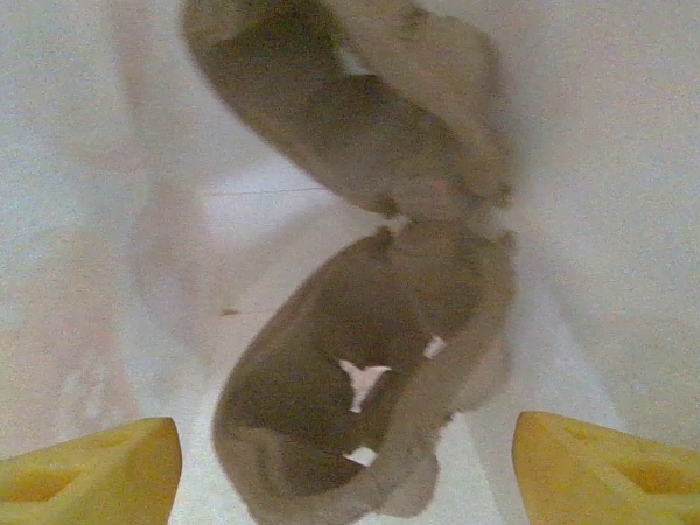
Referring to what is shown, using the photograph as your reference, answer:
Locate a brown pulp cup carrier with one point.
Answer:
[352, 417]

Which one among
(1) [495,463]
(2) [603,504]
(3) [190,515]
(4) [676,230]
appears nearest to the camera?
(2) [603,504]

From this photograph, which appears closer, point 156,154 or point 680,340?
point 680,340

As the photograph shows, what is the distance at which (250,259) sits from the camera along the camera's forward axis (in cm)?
29.6

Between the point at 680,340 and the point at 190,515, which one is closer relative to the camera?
the point at 680,340

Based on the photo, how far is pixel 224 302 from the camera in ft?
1.021

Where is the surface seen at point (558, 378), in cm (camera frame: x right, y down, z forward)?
(10.2, 5.7, 22.4)

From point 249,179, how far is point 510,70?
162mm

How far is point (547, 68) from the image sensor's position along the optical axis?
0.685ft

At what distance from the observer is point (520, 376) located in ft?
0.760

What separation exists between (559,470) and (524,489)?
0.018m

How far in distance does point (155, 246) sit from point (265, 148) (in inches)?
4.75

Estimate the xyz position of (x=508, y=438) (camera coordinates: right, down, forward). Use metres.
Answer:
(0.083, 0.092, 0.238)

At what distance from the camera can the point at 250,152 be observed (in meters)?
0.286

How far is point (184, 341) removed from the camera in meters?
0.332

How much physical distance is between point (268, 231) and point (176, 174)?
0.086 m

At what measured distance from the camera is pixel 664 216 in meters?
0.197

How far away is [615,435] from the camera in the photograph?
0.078 m
